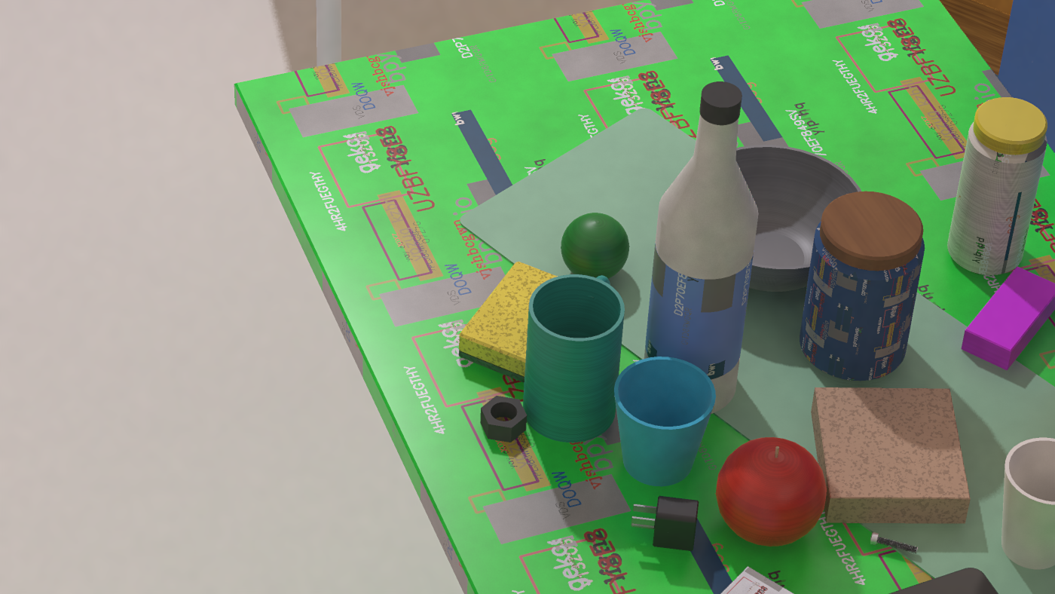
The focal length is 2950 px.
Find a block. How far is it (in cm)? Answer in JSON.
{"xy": [1010, 318], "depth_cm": 241.0}
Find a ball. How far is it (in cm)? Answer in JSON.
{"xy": [594, 246], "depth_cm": 241.6}
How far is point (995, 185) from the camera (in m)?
2.408
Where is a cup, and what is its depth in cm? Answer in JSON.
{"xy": [662, 417], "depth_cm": 231.9}
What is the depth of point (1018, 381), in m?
2.391
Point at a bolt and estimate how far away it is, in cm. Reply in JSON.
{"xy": [891, 543], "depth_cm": 225.0}
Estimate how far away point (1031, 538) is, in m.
2.217
